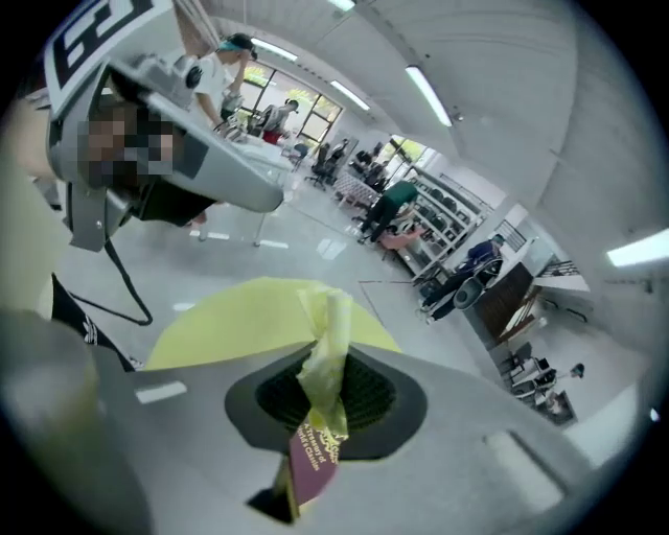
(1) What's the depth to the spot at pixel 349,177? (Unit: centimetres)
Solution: 335 cm
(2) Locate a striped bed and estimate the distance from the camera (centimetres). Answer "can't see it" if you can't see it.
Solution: can't see it
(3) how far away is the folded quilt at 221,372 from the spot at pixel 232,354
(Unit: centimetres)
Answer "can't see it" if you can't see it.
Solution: can't see it
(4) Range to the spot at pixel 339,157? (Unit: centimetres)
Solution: 418 cm
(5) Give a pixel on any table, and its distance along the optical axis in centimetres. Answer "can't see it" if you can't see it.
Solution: 235,312, 27 cm
